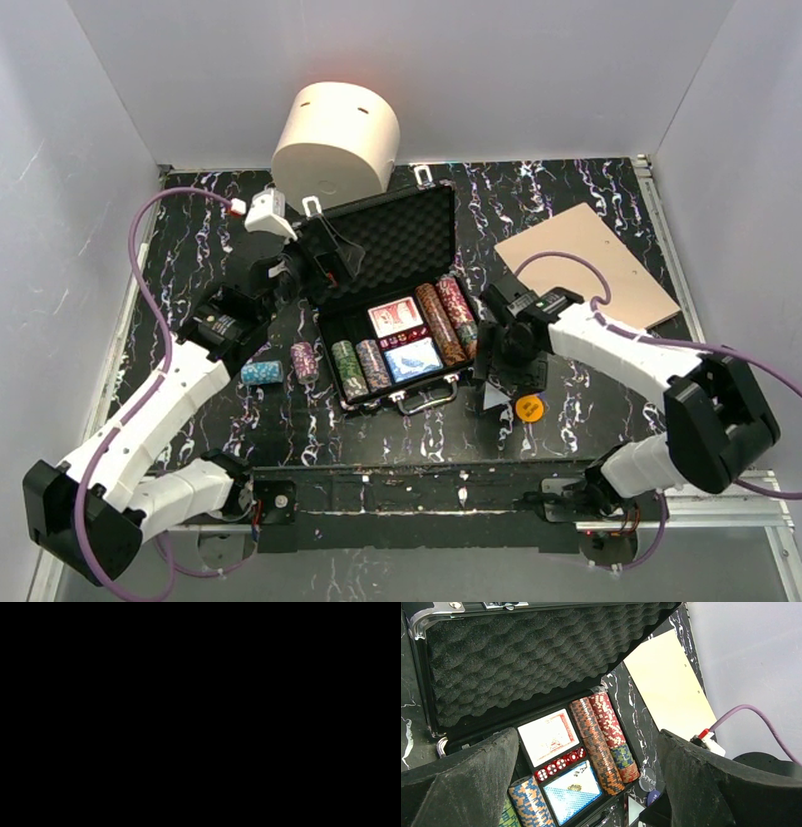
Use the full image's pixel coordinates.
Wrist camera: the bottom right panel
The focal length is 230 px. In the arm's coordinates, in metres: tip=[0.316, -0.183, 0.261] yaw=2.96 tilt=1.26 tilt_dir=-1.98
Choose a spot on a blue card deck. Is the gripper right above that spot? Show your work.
Blue card deck: pixel (573, 790)
Where the gripper would land: (491, 759)
Error right in the image ≈ 0.125 m
Error up in the image ≈ -0.045 m
Image right, in the arm's axes = (cos(yaw), sin(yaw)) = (cos(2.96), sin(2.96)) = (-0.984, 0.181)
Image up, in the arm's axes = (-sin(yaw), cos(yaw)) = (-0.181, -0.984)
Move = error right × image right + error up × image up = 0.125 × (-0.984, 0.181) + (-0.045) × (-0.181, -0.984) = (-0.115, 0.067) m
New position = tip + move = (0.316, -0.183) + (-0.115, 0.067) = (0.201, -0.116) m
Length of the move = √((-0.115)² + 0.067²) = 0.133 m
Lined up (within 0.02 m)? 0.133 ≥ 0.02, so no
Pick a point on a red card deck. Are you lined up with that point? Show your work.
Red card deck: pixel (546, 737)
Where the gripper would land: (491, 759)
Error right in the image ≈ 0.073 m
Error up in the image ≈ 0.037 m
Image right, in the arm's axes = (cos(yaw), sin(yaw)) = (cos(2.96), sin(2.96)) = (-0.984, 0.181)
Image up, in the arm's axes = (-sin(yaw), cos(yaw)) = (-0.181, -0.984)
Move = error right × image right + error up × image up = 0.073 × (-0.984, 0.181) + 0.037 × (-0.181, -0.984) = (-0.079, -0.023) m
New position = tip + move = (0.316, -0.183) + (-0.079, -0.023) = (0.237, -0.206) m
Length of the move = √((-0.079)² + (-0.023)²) = 0.082 m
Lined up (within 0.02 m)? 0.082 ≥ 0.02, so no
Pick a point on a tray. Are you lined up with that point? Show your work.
Tray: pixel (583, 760)
Where the gripper would land: (491, 759)
Error right in the image ≈ 0.145 m
Error up in the image ≈ 0.004 m
Image right, in the arm's axes = (cos(yaw), sin(yaw)) = (cos(2.96), sin(2.96)) = (-0.984, 0.181)
Image up, in the arm's axes = (-sin(yaw), cos(yaw)) = (-0.181, -0.984)
Move = error right × image right + error up × image up = 0.145 × (-0.984, 0.181) + 0.004 × (-0.181, -0.984) = (-0.143, 0.022) m
New position = tip + move = (0.316, -0.183) + (-0.143, 0.022) = (0.173, -0.161) m
Length of the move = √((-0.143)² + 0.022²) = 0.145 m
Lined up (within 0.02 m)? 0.145 ≥ 0.02, so no
